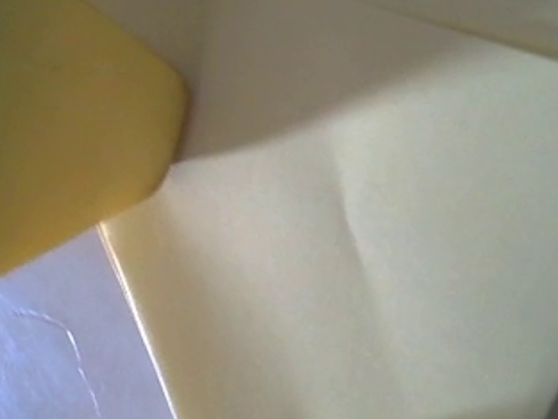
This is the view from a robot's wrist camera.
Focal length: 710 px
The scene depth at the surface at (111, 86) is 2.9 in.
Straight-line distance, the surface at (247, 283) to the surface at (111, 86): 1.2 in.
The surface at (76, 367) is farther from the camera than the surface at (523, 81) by 1.3 in.
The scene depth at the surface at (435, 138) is 3.0 in.
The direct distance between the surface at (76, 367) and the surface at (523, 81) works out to 2.9 in.
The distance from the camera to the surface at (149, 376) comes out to 3.9 in.
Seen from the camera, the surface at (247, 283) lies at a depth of 3.5 in.
